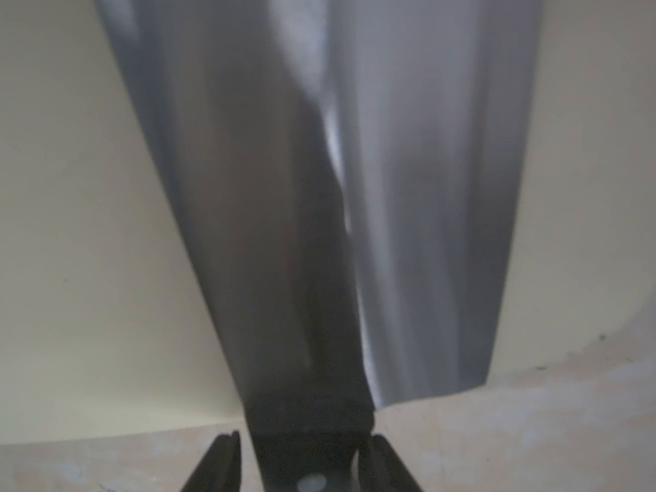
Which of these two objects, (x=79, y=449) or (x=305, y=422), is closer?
(x=305, y=422)

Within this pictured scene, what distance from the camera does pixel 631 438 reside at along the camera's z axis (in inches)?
4.14

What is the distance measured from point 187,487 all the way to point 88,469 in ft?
0.268

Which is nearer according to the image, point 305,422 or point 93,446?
point 305,422

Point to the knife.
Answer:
[318, 143]

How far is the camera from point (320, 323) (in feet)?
0.259

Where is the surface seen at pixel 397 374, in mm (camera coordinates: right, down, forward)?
(17, 31, 89)

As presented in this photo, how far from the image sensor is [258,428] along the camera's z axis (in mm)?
87

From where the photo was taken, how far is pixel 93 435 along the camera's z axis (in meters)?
0.102

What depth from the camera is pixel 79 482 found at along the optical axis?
118 millimetres

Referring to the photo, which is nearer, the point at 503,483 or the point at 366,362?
the point at 366,362

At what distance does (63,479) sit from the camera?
0.117 meters

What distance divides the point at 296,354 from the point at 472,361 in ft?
0.148

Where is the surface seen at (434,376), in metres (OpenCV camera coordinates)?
(0.027, 0.032, 0.092)

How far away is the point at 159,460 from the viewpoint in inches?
4.38

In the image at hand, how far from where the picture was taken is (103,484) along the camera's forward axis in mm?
118

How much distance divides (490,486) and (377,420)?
0.046 meters

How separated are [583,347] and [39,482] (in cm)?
18.9
